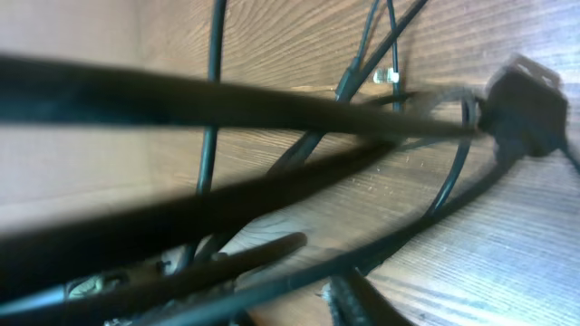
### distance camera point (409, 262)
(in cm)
That's 25.7 cm.

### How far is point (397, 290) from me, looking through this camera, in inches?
I'd estimate 10.6 in.

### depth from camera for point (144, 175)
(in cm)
The camera is 84.8 cm from point (144, 175).

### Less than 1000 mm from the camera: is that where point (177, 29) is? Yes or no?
yes

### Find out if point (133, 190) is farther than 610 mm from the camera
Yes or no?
yes

